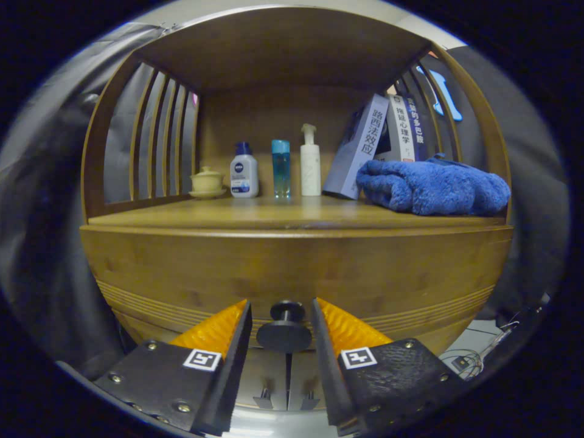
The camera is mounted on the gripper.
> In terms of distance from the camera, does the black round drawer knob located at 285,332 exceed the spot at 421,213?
No.
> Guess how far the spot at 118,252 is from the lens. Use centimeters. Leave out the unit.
14.1
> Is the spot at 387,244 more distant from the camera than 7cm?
Yes.
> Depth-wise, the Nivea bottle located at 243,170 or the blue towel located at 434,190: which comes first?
blue towel
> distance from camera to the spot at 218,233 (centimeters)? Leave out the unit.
13.7
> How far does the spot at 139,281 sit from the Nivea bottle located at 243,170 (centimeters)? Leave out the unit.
31.9
